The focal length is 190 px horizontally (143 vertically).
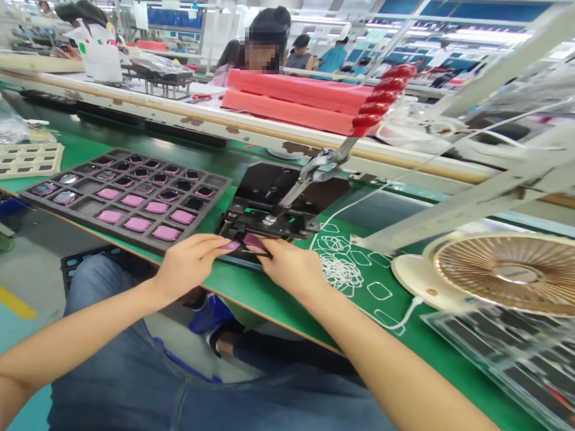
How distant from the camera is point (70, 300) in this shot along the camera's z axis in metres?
0.281

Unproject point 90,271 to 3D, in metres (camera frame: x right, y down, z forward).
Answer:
(-0.467, 0.199, 0.332)

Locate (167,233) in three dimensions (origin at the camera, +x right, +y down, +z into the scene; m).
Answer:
(-0.225, 0.051, 0.332)

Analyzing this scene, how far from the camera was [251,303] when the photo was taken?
1.186 feet

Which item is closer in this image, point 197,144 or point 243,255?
point 243,255

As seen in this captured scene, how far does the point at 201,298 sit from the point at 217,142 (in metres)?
0.894

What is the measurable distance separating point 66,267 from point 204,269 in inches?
36.95

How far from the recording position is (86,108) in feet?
2.115

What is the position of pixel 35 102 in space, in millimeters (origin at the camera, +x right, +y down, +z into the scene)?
(-1392, -917, 584)

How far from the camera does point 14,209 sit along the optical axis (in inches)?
23.07

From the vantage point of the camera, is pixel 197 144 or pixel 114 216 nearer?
pixel 114 216

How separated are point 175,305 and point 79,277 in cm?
47.0

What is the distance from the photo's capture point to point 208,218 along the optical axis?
0.431m

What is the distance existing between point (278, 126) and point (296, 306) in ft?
1.475

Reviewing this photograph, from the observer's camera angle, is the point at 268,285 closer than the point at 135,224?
No

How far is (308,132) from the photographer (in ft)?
1.364

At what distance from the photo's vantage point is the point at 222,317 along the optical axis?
1.999ft

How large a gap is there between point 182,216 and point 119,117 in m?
0.909

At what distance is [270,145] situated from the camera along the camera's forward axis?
1.398 ft

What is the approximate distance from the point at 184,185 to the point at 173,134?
1.960ft

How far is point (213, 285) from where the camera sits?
13.58 inches
